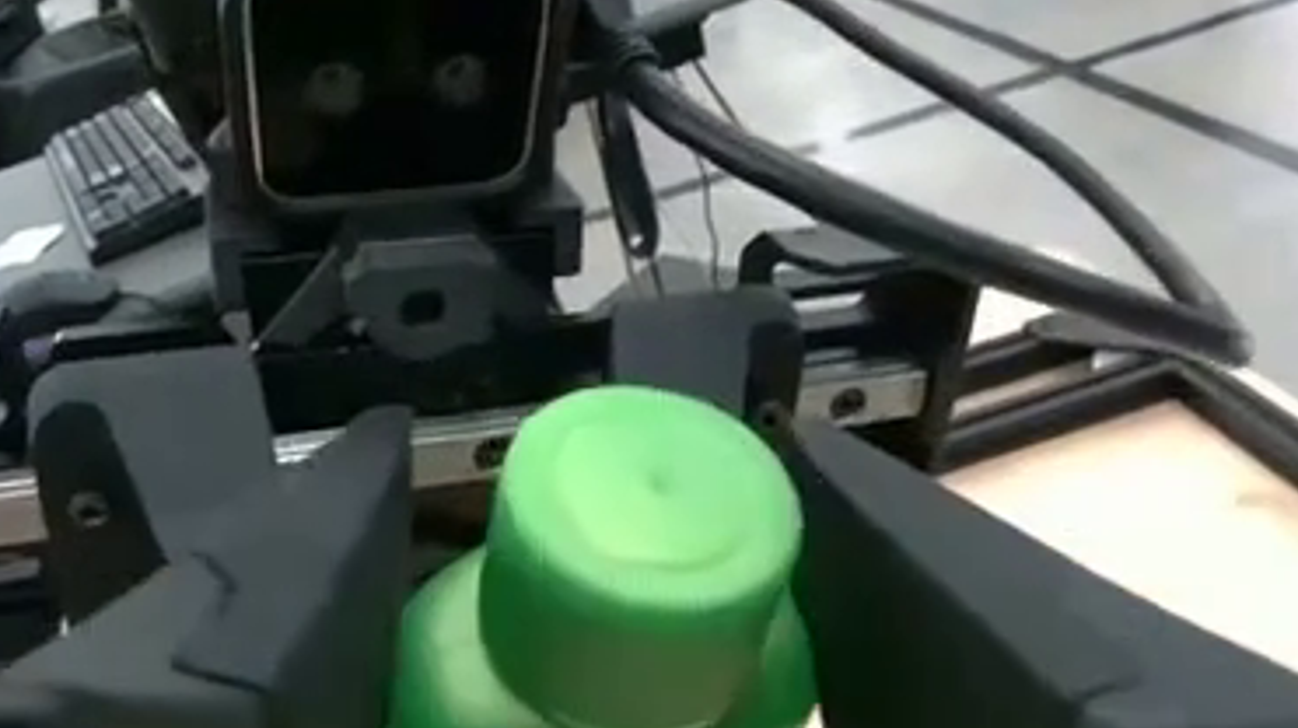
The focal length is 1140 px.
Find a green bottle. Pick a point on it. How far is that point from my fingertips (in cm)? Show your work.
Where the fingertips would meet: pixel (603, 465), depth ~ 10.9 cm
Green bottle: pixel (607, 663), depth ~ 8.0 cm
Ahead = object depth - fingertip depth = 8.0 - 10.9 = -2.9 cm
Right of the fingertips ~ -0.3 cm
Down from the fingertips ~ 0.9 cm
Total distance = sqrt(ahead**2 + right**2 + down**2) = sqrt((-2.9)**2 + (-0.3)**2 + 0.9**2) = 3.1 cm
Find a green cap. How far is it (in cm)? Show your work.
Position in the image: (645, 502)
Opposite edges: (491, 529), (776, 601)
Apparent span = sqrt((776 - 491)**2 + (601 - 529)**2) = 294 px
Real span ~ 2.1 cm
Depth = focal length * real span / apparent span = 1140 * 2.1 / 294 = 8.1 cm
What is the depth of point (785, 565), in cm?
8.3
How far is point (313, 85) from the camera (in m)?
0.164
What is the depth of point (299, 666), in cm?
6.6
